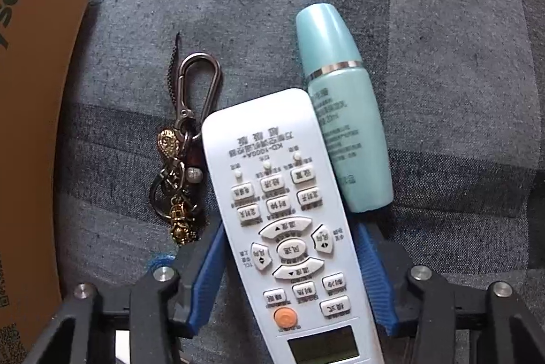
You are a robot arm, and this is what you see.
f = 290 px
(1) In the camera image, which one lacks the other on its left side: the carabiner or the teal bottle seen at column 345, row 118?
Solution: The carabiner.
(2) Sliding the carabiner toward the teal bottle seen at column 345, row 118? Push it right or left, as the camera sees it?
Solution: Right.
